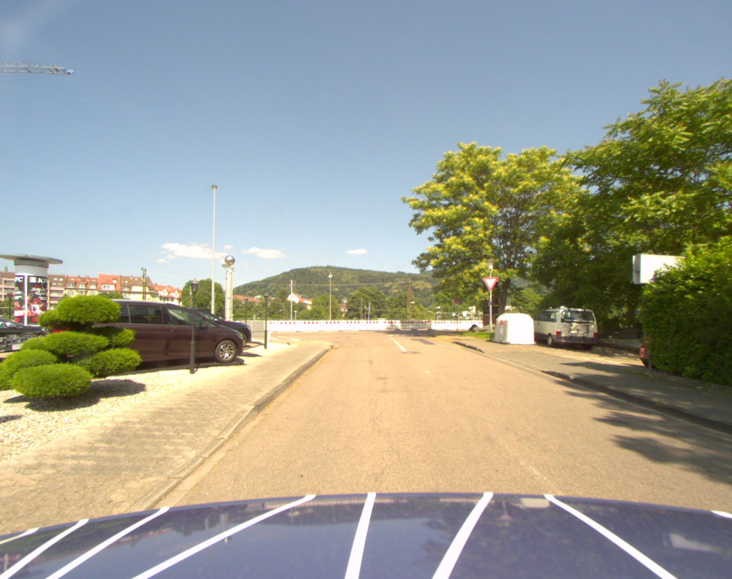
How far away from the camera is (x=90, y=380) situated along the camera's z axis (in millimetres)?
5158

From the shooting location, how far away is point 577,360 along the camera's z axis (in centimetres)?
1261

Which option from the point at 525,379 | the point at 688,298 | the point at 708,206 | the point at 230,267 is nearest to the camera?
the point at 688,298

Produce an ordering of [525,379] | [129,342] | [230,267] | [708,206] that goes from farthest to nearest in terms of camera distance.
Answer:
[230,267] → [708,206] → [525,379] → [129,342]

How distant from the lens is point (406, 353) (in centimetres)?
1462

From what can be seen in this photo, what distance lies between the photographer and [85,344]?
5483 millimetres

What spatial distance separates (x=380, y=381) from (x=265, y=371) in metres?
3.48

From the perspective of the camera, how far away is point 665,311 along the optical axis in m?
7.71

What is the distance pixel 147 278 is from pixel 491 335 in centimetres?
6070

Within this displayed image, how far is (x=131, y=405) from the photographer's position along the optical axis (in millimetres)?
5795

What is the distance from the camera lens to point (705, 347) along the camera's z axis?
6.89m

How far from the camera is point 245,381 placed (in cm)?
821

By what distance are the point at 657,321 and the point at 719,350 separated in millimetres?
1492

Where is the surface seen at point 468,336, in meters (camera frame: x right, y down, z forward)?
(7.17, 3.30, 23.77)

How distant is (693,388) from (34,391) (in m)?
11.7

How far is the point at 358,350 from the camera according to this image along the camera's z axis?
53.0ft

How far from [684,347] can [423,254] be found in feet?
68.5

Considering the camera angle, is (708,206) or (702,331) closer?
(702,331)

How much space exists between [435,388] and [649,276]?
5.88 meters

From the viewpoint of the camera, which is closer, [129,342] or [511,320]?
[129,342]

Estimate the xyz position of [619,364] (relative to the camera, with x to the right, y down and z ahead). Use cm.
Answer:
(954, 281, 1254)

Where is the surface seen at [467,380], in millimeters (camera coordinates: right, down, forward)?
(2574, 2323, 8509)

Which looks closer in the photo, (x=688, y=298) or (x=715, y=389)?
(x=715, y=389)
